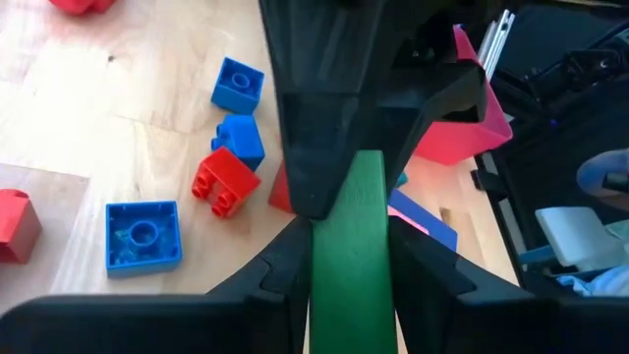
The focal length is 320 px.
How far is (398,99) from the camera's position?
125 millimetres

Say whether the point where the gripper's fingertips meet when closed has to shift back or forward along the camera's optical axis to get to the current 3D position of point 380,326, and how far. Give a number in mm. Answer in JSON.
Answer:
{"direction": "back", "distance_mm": 24}

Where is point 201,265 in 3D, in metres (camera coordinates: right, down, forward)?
(-0.066, 0.048, 0.182)

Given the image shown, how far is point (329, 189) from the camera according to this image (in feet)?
0.29

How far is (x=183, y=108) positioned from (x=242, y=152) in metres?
0.07

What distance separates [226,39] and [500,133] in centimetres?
28.1

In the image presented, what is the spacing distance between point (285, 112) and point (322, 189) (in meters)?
0.03

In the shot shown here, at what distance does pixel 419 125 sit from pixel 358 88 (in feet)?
0.15

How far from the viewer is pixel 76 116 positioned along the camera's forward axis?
186mm

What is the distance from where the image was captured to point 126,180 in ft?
0.60

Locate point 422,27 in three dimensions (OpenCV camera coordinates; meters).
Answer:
(0.043, -0.063, 0.130)

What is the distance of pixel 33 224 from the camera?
142 millimetres

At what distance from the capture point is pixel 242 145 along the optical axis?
196 mm

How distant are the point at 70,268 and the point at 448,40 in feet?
0.66

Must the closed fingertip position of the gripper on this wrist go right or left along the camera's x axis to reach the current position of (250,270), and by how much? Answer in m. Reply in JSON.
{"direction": "left", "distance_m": 0.024}

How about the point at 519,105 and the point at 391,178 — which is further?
the point at 519,105

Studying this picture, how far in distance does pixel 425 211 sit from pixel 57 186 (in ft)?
0.84

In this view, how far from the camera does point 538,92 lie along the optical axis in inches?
23.21

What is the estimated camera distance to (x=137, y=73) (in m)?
0.22

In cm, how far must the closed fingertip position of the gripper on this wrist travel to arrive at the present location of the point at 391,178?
2.8

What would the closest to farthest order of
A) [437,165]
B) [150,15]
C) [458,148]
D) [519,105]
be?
1. [150,15]
2. [458,148]
3. [437,165]
4. [519,105]

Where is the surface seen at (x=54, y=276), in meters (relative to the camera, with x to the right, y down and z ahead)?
(-0.123, 0.045, 0.147)

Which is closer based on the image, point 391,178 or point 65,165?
point 391,178

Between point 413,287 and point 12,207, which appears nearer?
point 413,287

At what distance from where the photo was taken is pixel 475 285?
62 mm

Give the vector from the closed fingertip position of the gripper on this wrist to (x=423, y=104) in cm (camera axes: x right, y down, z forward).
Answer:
(3.0, -4.8, 1.0)

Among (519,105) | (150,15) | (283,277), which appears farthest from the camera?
(519,105)
